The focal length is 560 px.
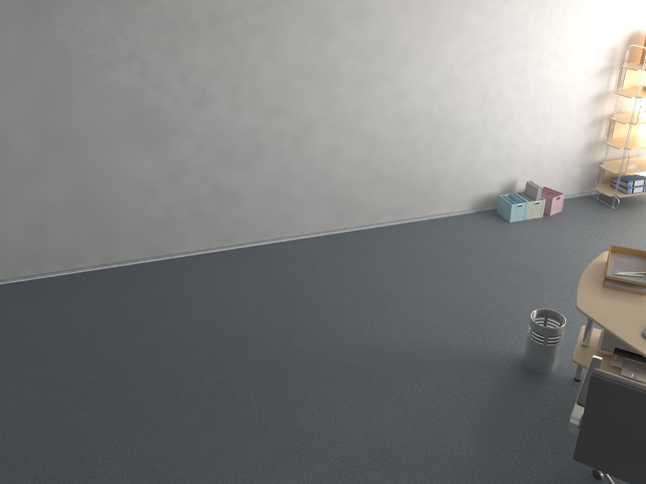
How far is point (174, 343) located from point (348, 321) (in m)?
1.28

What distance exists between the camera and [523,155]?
5.62 metres

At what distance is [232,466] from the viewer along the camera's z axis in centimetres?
305

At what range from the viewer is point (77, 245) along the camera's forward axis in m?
4.90

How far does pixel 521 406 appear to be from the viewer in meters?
3.36

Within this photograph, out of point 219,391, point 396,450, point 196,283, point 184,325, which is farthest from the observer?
point 196,283

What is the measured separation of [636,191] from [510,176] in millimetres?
1278

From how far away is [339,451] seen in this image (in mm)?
3115

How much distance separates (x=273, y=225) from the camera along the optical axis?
5.29 m

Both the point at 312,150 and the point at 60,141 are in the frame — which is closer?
the point at 60,141

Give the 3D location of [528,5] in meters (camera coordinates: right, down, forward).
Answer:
(1.82, -2.08, 4.93)

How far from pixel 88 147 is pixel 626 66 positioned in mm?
4875

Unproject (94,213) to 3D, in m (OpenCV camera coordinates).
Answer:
(-1.97, -0.25, 4.81)

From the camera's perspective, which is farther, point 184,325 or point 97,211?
point 97,211

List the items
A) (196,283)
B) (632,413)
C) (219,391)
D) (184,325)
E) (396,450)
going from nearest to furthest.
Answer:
(632,413) → (396,450) → (219,391) → (184,325) → (196,283)

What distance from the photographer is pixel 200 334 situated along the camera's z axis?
411 cm

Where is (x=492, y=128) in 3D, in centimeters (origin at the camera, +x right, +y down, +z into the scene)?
(163, -109, 540)

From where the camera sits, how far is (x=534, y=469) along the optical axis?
117 inches

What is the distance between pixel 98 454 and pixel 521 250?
375 centimetres

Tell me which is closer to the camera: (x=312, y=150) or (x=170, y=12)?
(x=170, y=12)

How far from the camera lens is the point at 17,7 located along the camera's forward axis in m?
4.00

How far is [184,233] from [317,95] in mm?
1722

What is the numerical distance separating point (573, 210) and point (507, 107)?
4.29 feet
